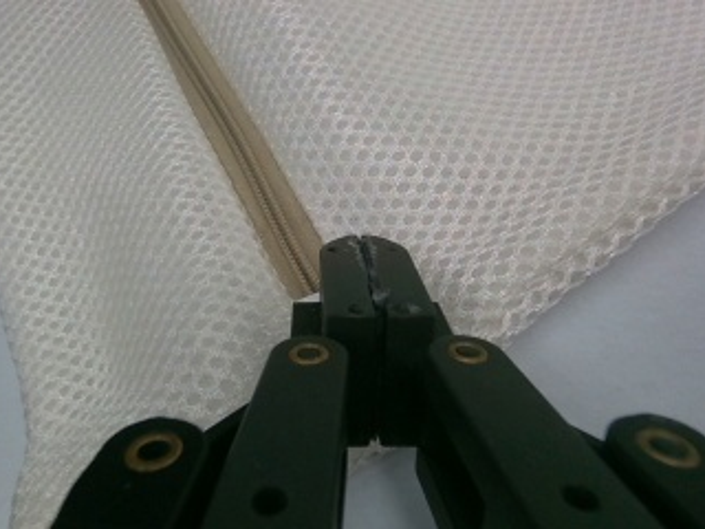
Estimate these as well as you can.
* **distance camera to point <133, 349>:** 9.9 cm
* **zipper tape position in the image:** <230, 133>
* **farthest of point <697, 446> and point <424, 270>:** point <424, 270>
